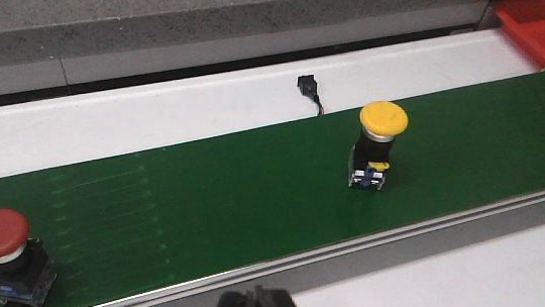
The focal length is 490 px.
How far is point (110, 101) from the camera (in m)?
0.599
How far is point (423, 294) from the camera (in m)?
0.458
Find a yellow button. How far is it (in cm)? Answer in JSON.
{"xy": [385, 118], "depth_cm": 38.8}
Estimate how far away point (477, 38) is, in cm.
71.8
